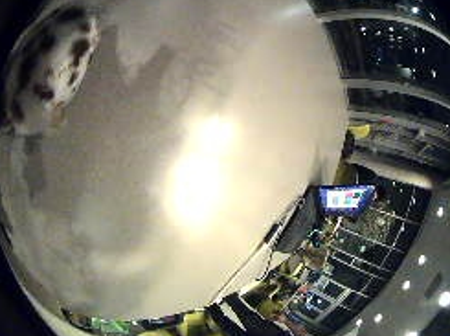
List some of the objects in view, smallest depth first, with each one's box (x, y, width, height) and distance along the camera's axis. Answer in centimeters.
- computer monitor: [318, 185, 57, 33]; 46.8 cm
- yellow chair: [347, 125, 24, 15]; 163.3 cm
- yellow chair: [277, 255, 26, 24]; 241.5 cm

